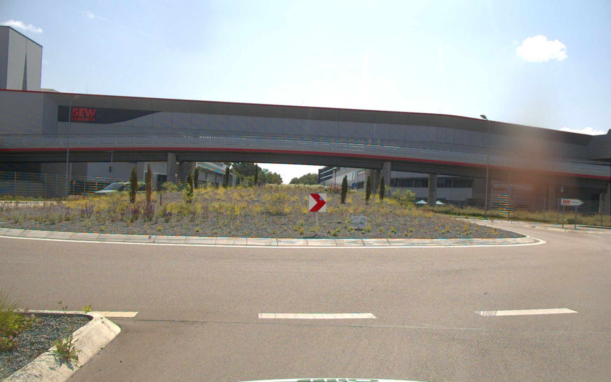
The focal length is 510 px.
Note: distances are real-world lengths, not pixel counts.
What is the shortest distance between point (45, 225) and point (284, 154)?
148 feet

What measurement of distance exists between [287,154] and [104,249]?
162 ft

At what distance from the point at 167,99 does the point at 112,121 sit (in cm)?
820

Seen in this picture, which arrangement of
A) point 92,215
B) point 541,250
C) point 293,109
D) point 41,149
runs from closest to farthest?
point 541,250 < point 92,215 < point 41,149 < point 293,109

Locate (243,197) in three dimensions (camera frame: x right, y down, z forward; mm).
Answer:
(-3267, 463, 25212)

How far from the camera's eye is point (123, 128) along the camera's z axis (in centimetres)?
6960

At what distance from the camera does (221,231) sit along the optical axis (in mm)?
14705

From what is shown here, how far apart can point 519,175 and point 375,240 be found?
167ft

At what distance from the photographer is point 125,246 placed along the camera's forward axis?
39.9 feet

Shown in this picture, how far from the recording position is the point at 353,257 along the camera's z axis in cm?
1148

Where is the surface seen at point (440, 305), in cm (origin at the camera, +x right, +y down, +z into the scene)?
(178, 154, 705)

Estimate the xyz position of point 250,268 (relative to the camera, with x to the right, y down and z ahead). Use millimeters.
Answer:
(-1117, 1433, 9584)

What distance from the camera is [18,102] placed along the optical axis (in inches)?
2664

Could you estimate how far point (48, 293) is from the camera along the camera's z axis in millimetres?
7129

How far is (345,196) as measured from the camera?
23.9 m

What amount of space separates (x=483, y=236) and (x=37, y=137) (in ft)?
178

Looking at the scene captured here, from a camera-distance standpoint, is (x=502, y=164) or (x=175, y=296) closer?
(x=175, y=296)

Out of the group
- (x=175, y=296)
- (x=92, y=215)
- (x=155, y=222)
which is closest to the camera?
(x=175, y=296)

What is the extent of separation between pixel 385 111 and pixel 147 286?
64.3 meters

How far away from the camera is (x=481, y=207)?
5469 cm

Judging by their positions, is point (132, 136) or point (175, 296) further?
point (132, 136)

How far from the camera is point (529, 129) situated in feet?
254

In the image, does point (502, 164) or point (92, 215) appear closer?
point (92, 215)
